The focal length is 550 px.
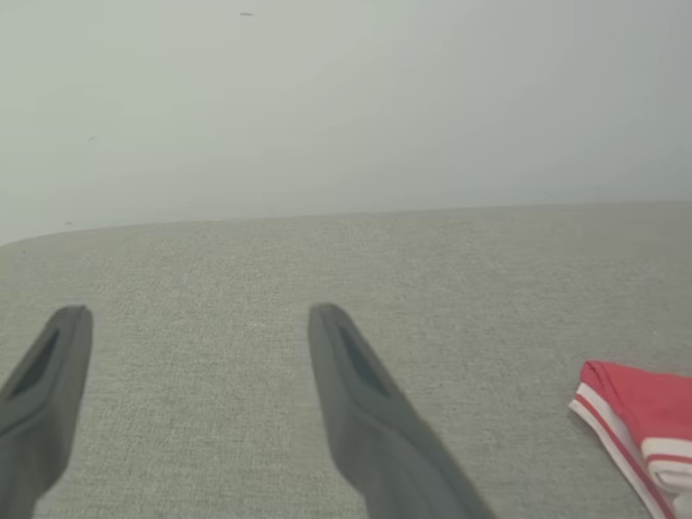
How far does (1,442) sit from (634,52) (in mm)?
681

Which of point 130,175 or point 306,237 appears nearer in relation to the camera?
point 306,237

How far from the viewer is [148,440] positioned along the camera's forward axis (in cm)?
25.4

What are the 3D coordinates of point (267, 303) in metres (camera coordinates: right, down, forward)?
(-0.051, 0.029, 0.359)

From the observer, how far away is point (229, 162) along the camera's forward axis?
656 mm

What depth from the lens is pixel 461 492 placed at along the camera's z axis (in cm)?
6.9

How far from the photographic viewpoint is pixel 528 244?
0.43 metres

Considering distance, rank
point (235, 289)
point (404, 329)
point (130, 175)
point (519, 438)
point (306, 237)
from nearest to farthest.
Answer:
1. point (519, 438)
2. point (404, 329)
3. point (235, 289)
4. point (306, 237)
5. point (130, 175)

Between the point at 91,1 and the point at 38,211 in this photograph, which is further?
the point at 38,211

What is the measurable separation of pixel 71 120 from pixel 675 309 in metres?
0.62

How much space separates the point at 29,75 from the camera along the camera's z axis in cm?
59.5

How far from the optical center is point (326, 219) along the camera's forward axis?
19.45 inches

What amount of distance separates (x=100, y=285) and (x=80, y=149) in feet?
1.09

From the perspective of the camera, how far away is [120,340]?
0.33m

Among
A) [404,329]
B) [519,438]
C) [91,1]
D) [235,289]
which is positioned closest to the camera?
[519,438]

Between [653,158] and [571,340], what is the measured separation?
43.2cm

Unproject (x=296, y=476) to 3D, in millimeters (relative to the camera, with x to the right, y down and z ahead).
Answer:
(-22, 97, 241)

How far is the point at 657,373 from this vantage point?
0.967 ft

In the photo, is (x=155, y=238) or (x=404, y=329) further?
(x=155, y=238)

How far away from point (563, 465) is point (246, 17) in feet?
1.69

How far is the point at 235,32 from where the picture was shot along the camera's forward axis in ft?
1.92

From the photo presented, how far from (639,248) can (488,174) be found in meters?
0.27

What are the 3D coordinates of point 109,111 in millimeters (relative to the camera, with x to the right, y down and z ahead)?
(-280, -180, 621)
